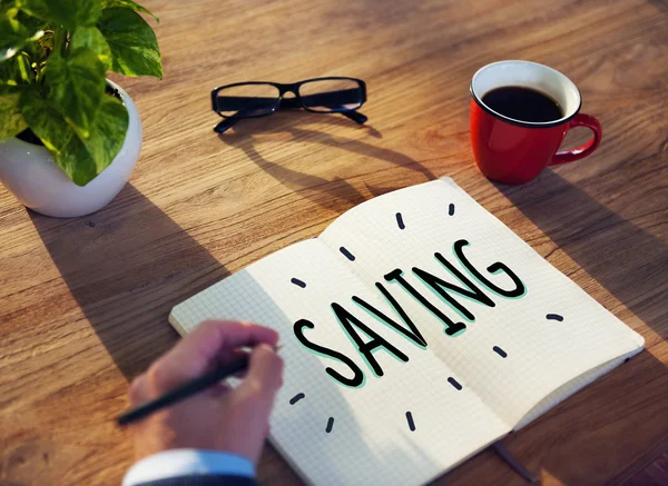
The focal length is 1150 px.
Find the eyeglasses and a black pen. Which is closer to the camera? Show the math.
Eyeglasses: pixel (275, 99), depth ≈ 104.2 cm
Black pen: pixel (185, 390), depth ≈ 72.1 cm
Depths: 72.1 < 104.2
Closer to the camera: black pen
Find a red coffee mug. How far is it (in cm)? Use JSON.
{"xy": [520, 136], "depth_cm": 94.1}
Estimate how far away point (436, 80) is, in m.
1.087
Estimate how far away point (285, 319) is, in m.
0.862
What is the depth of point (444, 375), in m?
0.840
